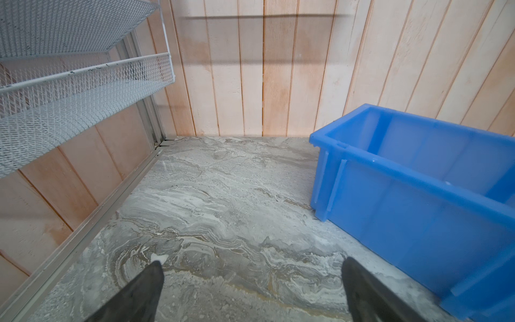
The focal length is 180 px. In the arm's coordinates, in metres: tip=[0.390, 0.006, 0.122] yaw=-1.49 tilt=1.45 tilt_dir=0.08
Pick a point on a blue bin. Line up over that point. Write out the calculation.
Blue bin: pixel (415, 178)
Where the gripper would land: below the image
Gap right in the image ≈ 0.135 m
Gap up in the image ≈ 0.064 m
Image right, in the arm's axes = (cos(yaw), sin(yaw)) = (cos(-1.49), sin(-1.49)) = (0.081, -0.997)
Image up, in the arm's axes = (-sin(yaw), cos(yaw)) = (0.997, 0.081)
Move = gap right × image right + gap up × image up = 0.135 × (0.081, -0.997) + 0.064 × (0.997, 0.081) = (0.075, -0.129) m
Goal = tip + move = (0.390, 0.006) + (0.075, -0.129) = (0.465, -0.123) m
Length of the move = √(0.075² + (-0.129)²) = 0.149 m
Lined up before moving (within 0.02 m)? 0.149 ≥ 0.02, so no
